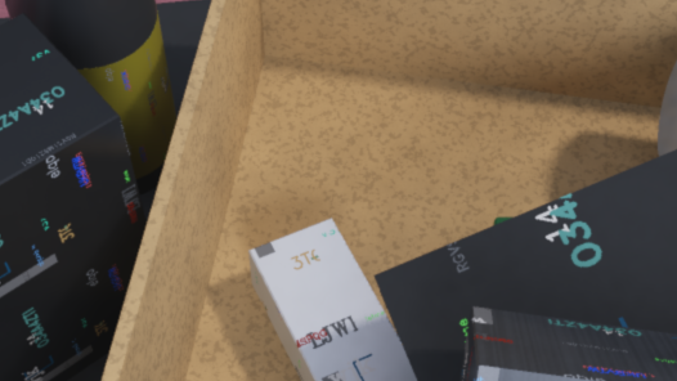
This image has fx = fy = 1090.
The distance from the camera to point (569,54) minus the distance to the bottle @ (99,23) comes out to 116 millimeters.
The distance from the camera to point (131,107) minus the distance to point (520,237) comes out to 88 millimeters.
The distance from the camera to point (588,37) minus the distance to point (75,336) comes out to 84 millimeters.
